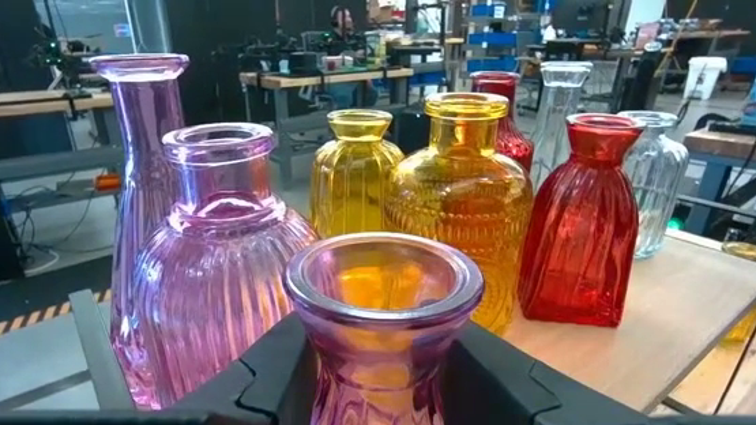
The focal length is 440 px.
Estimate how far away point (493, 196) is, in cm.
18.0
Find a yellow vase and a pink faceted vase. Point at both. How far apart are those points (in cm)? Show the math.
Yellow vase: pixel (459, 202), depth: about 17.9 cm
Pink faceted vase: pixel (383, 286), depth: about 10.1 cm
Offset in the image plane: about 4.7 cm
Depth offset = 17.9 - 10.1 = 7.8 cm
Total distance = sqrt(offset in the image plane^2 + depth offset^2) = sqrt(4.7^2 + 7.8^2) = 9.1 cm
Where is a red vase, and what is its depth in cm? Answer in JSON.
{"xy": [579, 243], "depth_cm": 23.7}
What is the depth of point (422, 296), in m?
0.097
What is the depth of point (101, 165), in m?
2.703
